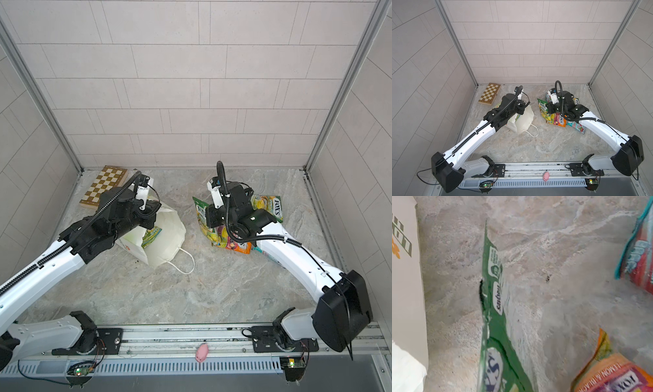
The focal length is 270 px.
point x=545, y=388 range from camera: 30.3cm
camera depth of point x=409, y=200: 34.0cm
depth reading for point x=600, y=204: 36.1cm
farthest of point x=623, y=382 and point x=621, y=316: point x=621, y=316
estimated 3D distance, point x=615, y=278 to point x=545, y=388: 13.3cm
